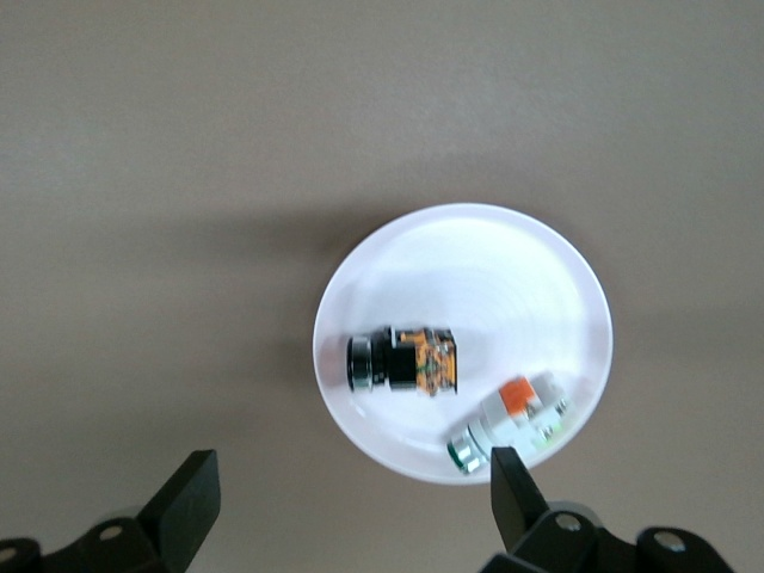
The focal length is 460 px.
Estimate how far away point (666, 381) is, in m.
0.31
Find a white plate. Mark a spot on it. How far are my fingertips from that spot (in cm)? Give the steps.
Where the fingertips would meet: pixel (354, 456), depth ≈ 16.4 cm
White plate: pixel (481, 271), depth ≈ 29.0 cm
Forward = object depth - fingertip depth = 29.0 - 16.4 = 12.6 cm
Right of the fingertips ≈ 7.2 cm
Down from the fingertips ≈ -7.0 cm
Total distance = sqrt(forward^2 + right^2 + down^2) = sqrt(12.6^2 + 7.2^2 + (-7.0)^2) = 16.1 cm
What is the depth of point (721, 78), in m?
0.26
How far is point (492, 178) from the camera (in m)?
0.28
